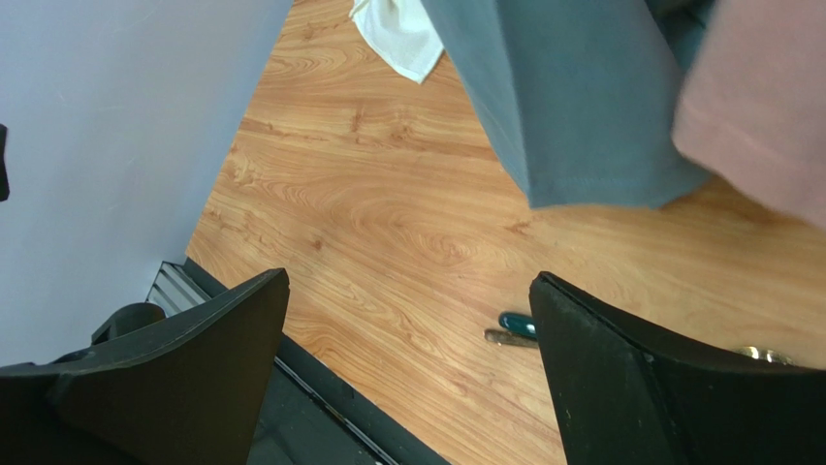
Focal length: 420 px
Would the gripper still be short of the cloth at pixel x=749, y=125 after advancing 10 millimeters in the direction it points? Yes or no? Yes.
L/R offset to the cloth at pixel x=749, y=125 from the tips, in mm? Number only. Count left as positive. -108
